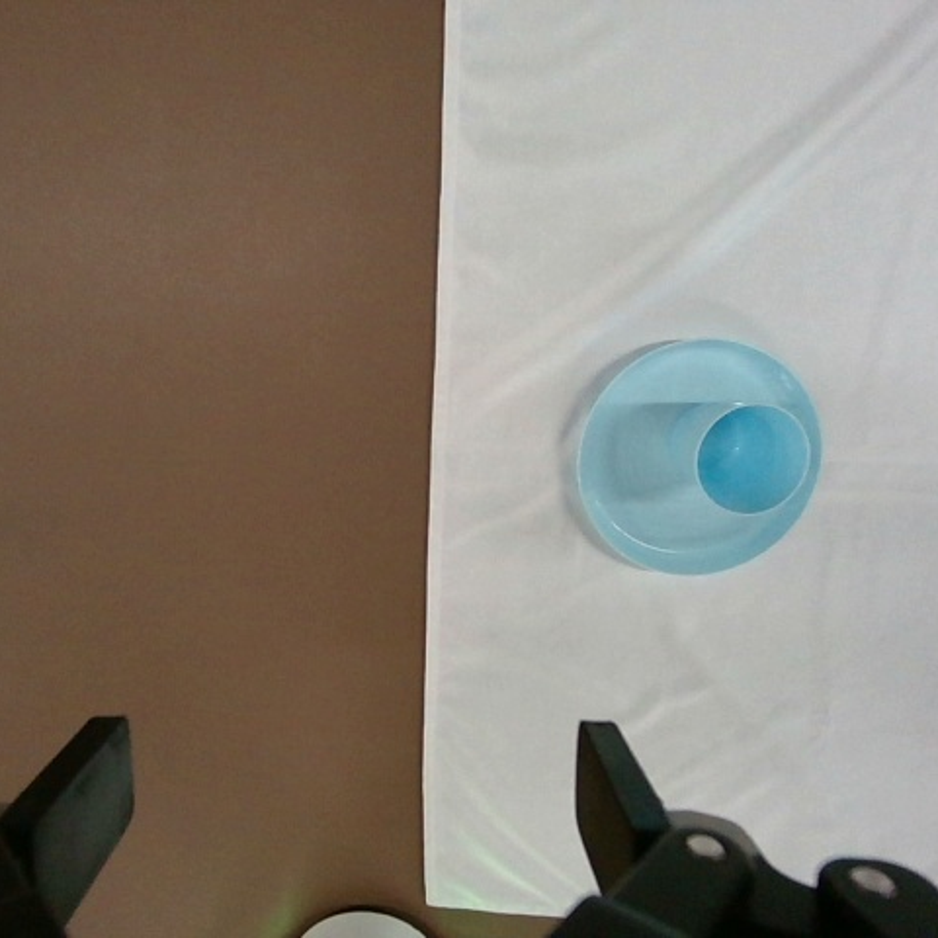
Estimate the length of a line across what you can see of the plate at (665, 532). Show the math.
True span ≈ 18.3 cm
Opposite edges: (699, 341), (699, 573)
Span in pixels = 573 - 341 = 232 px
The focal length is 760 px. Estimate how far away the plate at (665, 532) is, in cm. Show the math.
Distance = focal length × true span / span in pixels = 760 × 18.3 / 232 = 59.9 cm
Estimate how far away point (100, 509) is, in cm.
61.5
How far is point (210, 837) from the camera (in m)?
0.684
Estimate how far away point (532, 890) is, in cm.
68.5
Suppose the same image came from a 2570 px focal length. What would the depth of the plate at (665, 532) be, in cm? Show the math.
Distance = focal length × true span / span in pixels = 2570 × 18.3 / 232 = 202.7 cm
